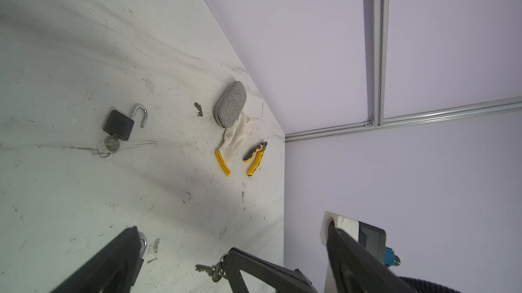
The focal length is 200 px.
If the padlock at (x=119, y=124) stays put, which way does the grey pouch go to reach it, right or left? left
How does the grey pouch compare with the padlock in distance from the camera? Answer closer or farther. farther
